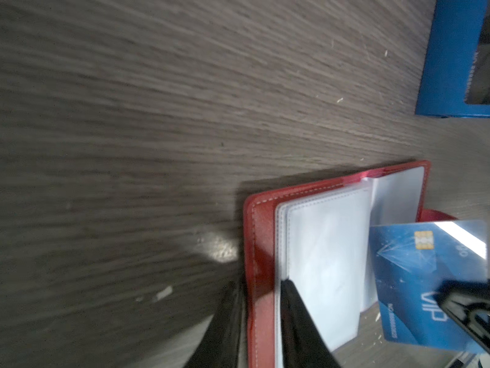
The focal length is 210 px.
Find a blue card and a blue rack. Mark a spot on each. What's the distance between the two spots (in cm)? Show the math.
Blue card: pixel (419, 270), depth ≈ 11.7 cm
Blue rack: pixel (448, 63), depth ≈ 12.6 cm
Difference in the image plane ≈ 11.8 cm
Depth difference = 12.6 - 11.7 = 0.9 cm
Distance = √(difference in the image plane² + depth difference²) = √(11.8² + 0.9²) = 11.8 cm
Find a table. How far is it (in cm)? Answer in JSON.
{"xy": [118, 128], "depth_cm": 6.1}
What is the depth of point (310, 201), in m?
0.09
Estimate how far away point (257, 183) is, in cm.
9.0
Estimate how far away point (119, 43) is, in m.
0.06
